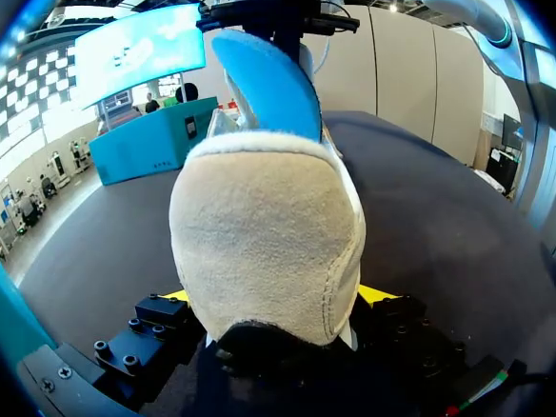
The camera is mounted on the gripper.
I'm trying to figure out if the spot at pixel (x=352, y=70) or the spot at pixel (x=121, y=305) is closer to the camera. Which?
spot at pixel (x=121, y=305)
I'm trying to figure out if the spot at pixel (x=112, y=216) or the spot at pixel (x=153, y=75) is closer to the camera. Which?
spot at pixel (x=112, y=216)
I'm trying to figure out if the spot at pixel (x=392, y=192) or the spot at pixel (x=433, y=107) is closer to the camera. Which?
spot at pixel (x=392, y=192)
